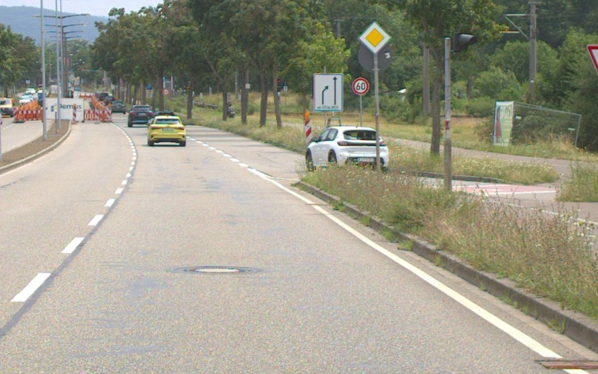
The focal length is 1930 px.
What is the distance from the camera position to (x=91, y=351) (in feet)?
41.5

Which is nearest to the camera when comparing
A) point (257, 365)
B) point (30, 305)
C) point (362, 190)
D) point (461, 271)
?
point (257, 365)

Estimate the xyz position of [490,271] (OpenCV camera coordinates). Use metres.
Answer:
(1.84, 0.81, 18.62)

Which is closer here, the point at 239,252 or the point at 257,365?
the point at 257,365

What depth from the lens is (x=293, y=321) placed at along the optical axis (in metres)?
14.7

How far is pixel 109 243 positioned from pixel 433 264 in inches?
192

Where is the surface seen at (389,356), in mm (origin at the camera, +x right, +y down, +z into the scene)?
(587, 1097, 12579)

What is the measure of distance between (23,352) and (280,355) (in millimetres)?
1671

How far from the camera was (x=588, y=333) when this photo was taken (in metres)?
13.9

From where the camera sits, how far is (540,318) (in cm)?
1532

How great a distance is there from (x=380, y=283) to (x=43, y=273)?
11.0ft

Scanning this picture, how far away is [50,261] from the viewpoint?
2073cm

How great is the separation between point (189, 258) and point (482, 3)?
40.0 metres

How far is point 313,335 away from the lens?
13.8m

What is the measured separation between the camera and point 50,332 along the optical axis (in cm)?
1380

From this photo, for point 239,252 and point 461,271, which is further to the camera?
point 239,252

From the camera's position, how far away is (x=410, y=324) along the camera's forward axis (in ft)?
48.1

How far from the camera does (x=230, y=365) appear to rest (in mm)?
12084

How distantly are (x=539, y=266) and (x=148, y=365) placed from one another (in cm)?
608

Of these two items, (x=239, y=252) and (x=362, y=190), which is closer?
(x=239, y=252)

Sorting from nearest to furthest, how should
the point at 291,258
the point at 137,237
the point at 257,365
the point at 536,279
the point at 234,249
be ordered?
the point at 257,365
the point at 536,279
the point at 291,258
the point at 234,249
the point at 137,237

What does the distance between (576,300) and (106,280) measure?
5.17 m

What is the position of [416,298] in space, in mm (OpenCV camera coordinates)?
(1023, 965, 16913)
